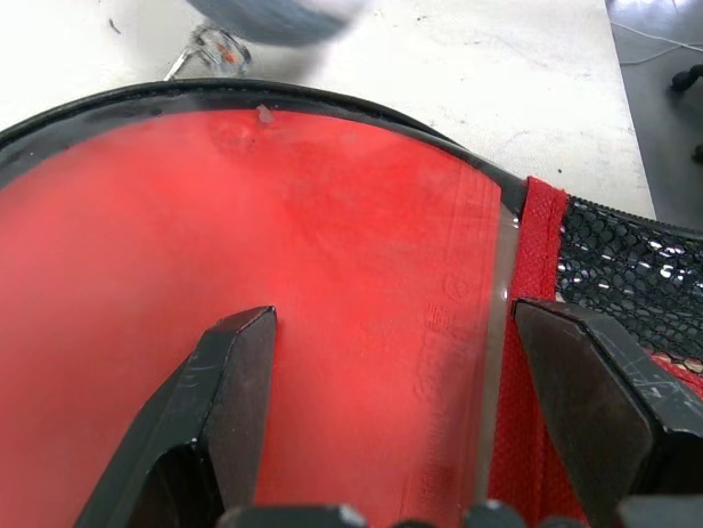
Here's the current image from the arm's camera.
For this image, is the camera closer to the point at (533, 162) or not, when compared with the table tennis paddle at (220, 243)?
nope
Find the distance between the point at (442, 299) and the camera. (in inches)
4.5 in
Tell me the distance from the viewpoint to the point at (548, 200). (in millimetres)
126 mm
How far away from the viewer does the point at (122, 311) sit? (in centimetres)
10.6 cm
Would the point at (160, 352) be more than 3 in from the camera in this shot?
yep
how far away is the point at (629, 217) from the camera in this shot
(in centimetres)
12.2 cm
